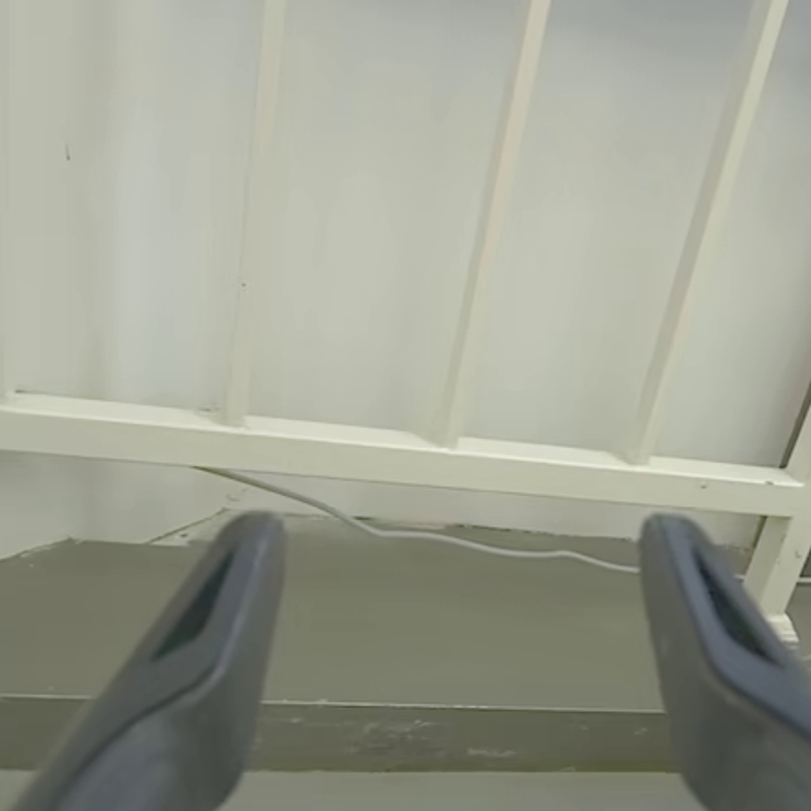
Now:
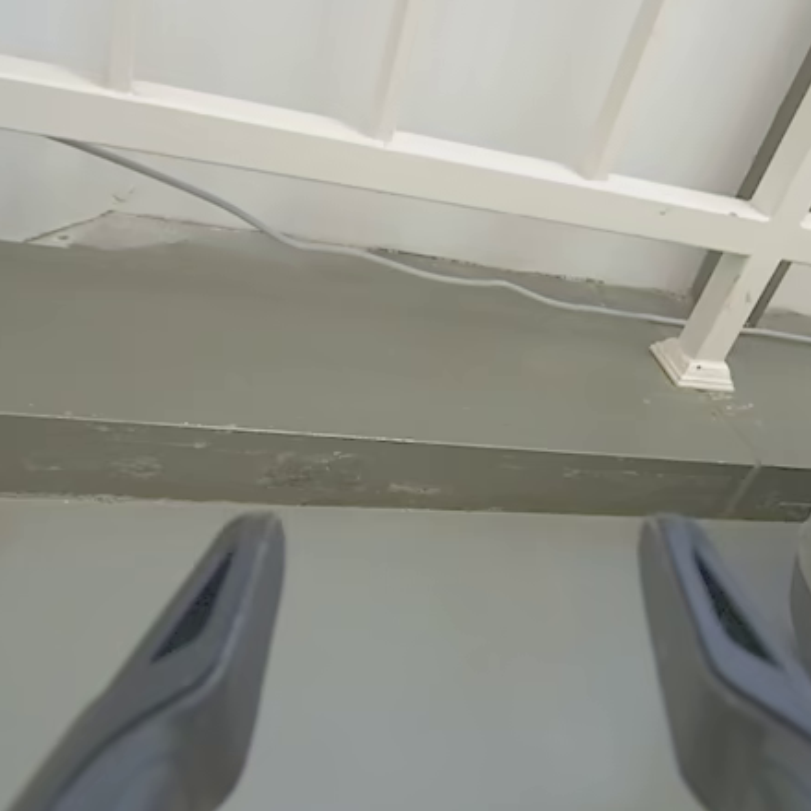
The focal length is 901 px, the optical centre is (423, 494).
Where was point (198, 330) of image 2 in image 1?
[295, 613]
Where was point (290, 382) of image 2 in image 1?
[375, 656]
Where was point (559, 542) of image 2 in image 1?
[636, 799]
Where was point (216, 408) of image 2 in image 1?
[310, 684]
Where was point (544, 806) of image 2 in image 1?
out of view
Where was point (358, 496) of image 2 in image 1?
[440, 760]
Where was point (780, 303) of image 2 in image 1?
out of view
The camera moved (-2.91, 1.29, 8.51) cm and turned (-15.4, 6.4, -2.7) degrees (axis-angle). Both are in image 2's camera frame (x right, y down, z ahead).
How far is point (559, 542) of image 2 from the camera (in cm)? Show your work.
In image 1: (636, 799)
Lens distortion: small
With the camera's turn undone = (636, 799) rotated by (15.4, -6.4, 2.7) degrees = (515, 549)
Parallax in x = 515 - 559 = -44 px
Pixels from centre = 515 - 423 = 92 px
Depth = (focal length × move right - pixels from centre × move ahead) / parallax = (901 × (-2.91) - 92 × 8.51) / (-44) = (-2621.91 - 782.92) / (-44) = -3404.83 / (-44) = 77.4 cm
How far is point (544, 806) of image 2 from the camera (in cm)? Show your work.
In image 1: out of view, so can't triangulate
Depth by eye ≈ 58.7 cm
